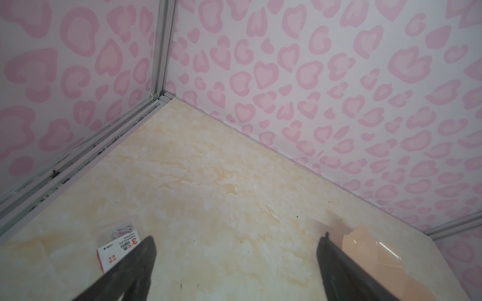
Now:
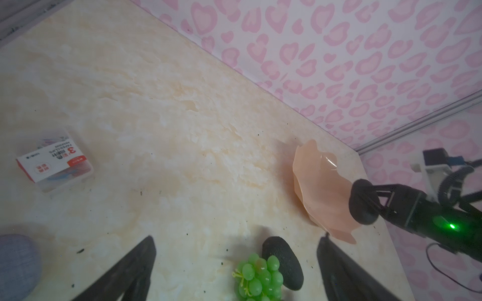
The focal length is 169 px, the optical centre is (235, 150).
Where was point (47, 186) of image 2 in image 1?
hidden
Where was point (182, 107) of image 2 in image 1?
[223, 191]
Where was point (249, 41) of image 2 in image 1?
[283, 126]
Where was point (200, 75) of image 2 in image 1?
[240, 158]
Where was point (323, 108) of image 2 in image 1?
[370, 183]
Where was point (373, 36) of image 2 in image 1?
[414, 117]
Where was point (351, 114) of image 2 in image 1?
[408, 190]
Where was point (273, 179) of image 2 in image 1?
[317, 274]
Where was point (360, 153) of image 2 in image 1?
[434, 237]
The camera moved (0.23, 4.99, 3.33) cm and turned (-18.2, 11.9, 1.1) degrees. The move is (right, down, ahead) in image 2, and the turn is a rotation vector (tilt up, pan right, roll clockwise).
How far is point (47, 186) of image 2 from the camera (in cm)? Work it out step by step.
In image 1: hidden, so can't triangulate
Depth ≈ 18.6 cm
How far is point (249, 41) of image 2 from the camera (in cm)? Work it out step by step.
In image 1: (283, 126)
Lens distortion: small, but non-square pixels can throw off triangulation
Depth ≈ 51.0 cm
